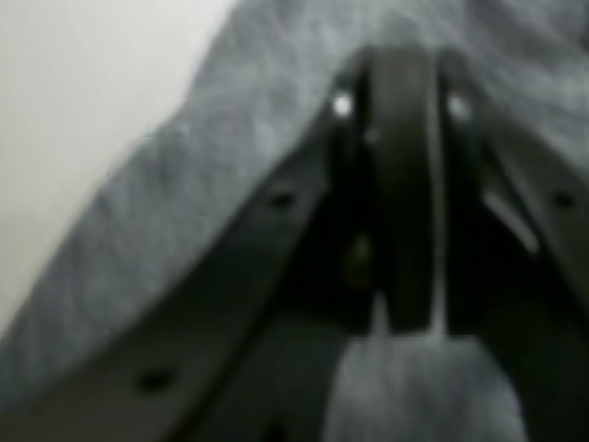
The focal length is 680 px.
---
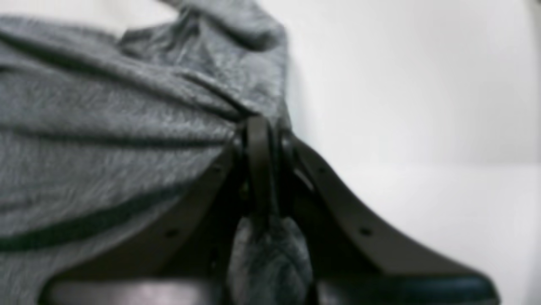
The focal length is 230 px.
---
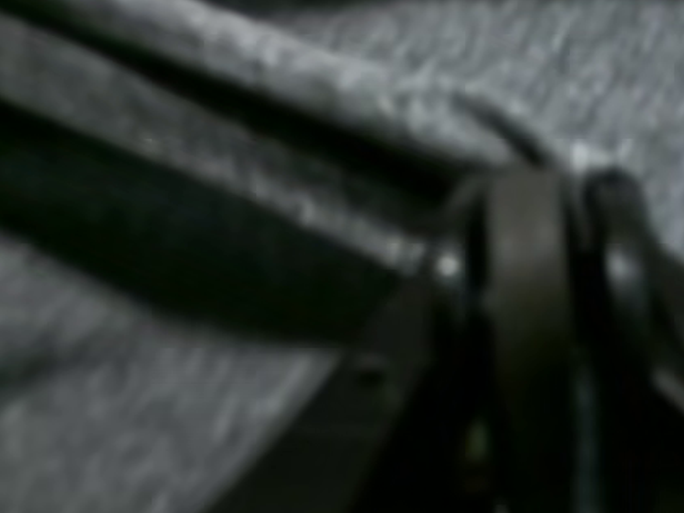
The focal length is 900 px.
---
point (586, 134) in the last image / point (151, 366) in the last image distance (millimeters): 93
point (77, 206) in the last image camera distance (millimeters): 182
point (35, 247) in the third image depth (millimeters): 183
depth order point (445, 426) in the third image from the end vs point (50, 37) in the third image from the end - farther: point (50, 37) in the third image from the end
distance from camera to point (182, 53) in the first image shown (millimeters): 248
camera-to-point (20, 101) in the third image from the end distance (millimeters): 257
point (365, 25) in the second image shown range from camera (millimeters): 222
